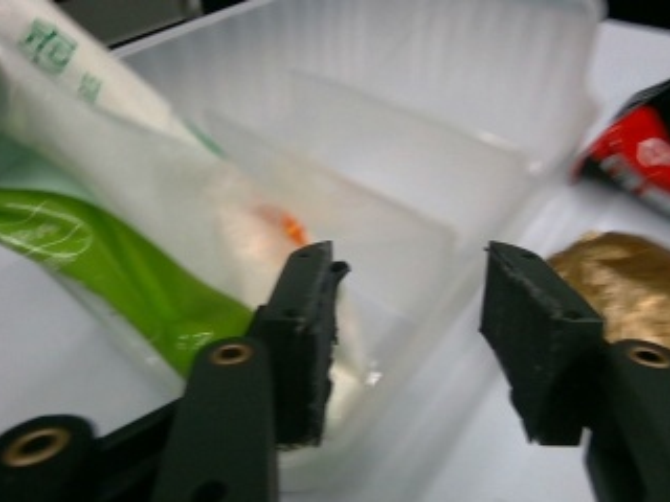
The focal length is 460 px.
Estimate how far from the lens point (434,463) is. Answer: 154 mm
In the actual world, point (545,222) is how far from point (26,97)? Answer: 223 mm
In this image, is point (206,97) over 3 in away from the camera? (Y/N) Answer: Y
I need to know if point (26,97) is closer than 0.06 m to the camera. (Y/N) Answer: N
